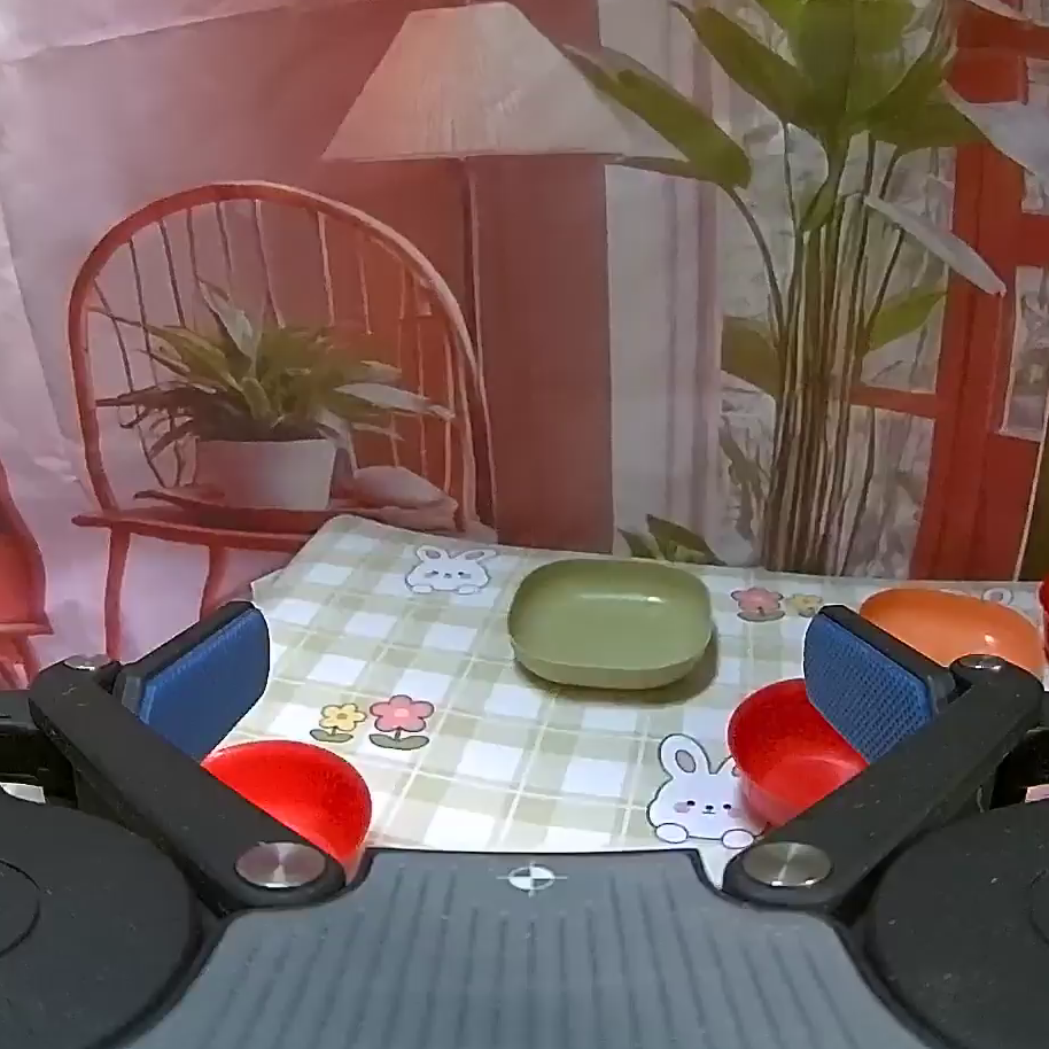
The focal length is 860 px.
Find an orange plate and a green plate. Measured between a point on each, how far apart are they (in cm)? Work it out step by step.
Orange plate: at (952, 627), depth ~ 59.2 cm
Green plate: at (610, 623), depth ~ 63.9 cm
Offset across the image ~ 26.4 cm
Depth offset = 63.9 - 59.2 = 4.7 cm
Distance = sqrt(offset across the image**2 + depth offset**2) = sqrt(26.4**2 + 4.7**2) = 26.8 cm
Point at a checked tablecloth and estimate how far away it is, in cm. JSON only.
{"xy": [573, 770], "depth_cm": 49.7}
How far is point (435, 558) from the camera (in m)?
0.749
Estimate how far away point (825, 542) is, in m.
0.751
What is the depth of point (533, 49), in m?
0.609
